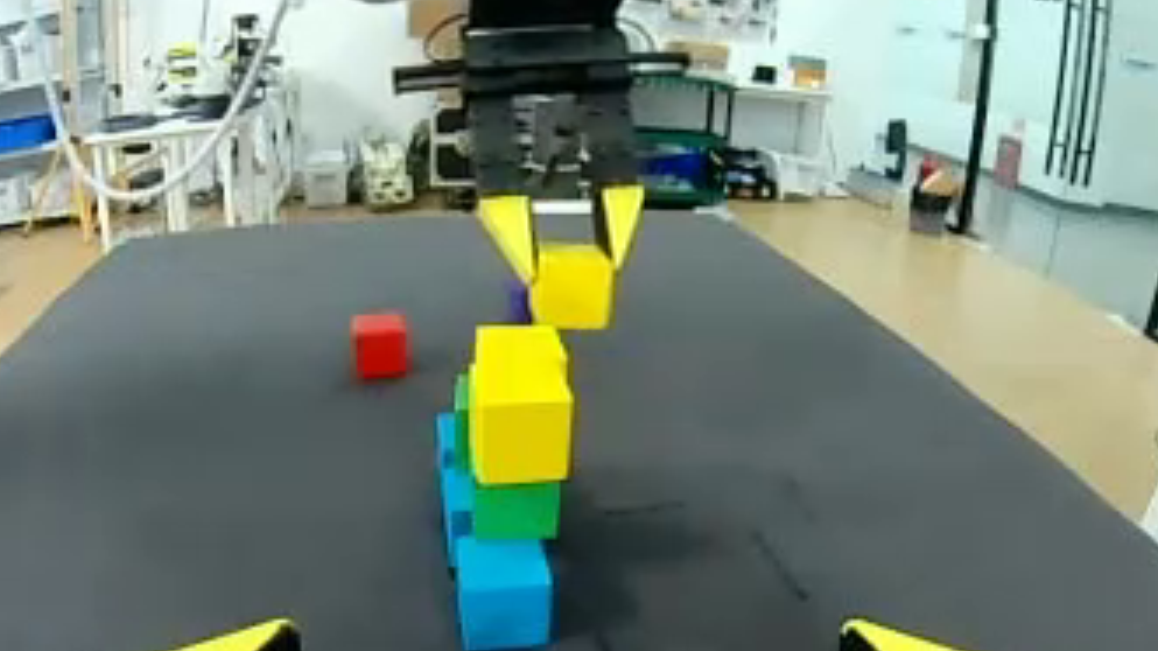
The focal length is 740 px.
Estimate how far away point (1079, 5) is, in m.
2.949
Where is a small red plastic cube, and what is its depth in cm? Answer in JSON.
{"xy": [383, 337], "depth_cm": 42.1}
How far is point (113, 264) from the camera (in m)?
0.598
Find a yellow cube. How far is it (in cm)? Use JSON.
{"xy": [523, 400], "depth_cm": 22.6}
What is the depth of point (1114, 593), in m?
0.270
